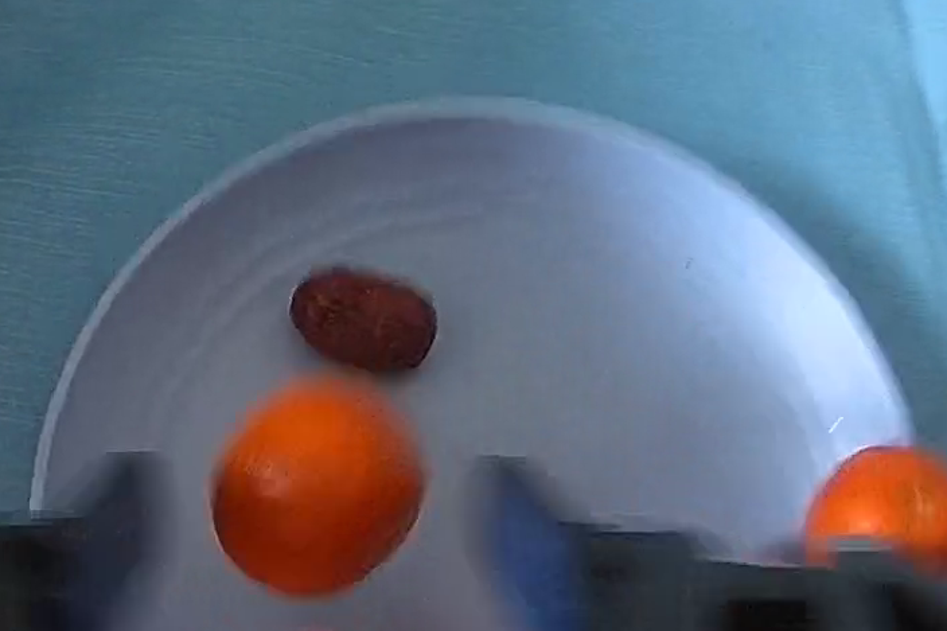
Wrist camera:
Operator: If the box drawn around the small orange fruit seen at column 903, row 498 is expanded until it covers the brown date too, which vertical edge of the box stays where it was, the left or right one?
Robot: Right
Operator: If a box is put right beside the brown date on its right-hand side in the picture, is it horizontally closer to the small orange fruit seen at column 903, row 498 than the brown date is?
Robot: Yes
